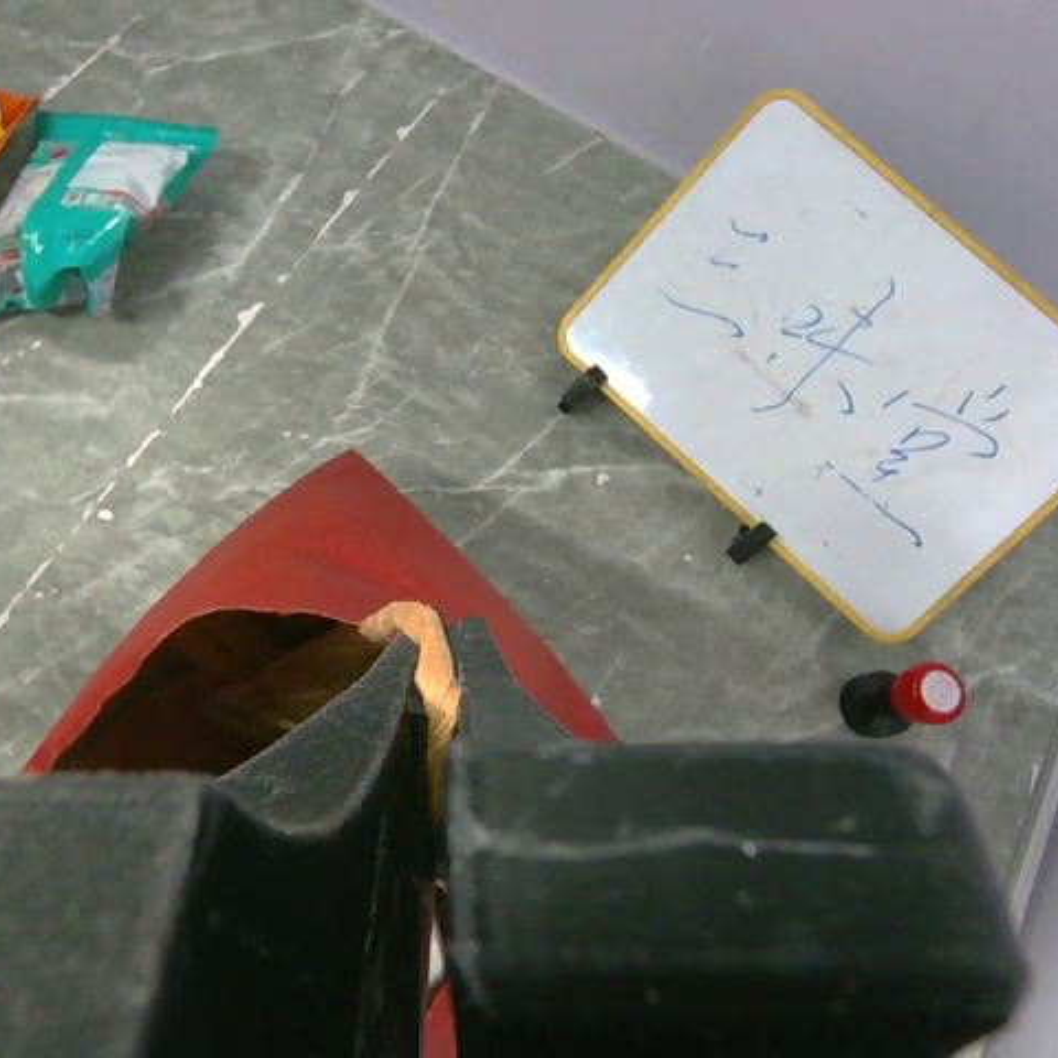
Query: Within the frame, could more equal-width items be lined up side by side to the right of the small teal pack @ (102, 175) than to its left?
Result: yes
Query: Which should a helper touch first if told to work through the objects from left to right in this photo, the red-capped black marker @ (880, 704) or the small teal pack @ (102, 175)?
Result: the small teal pack
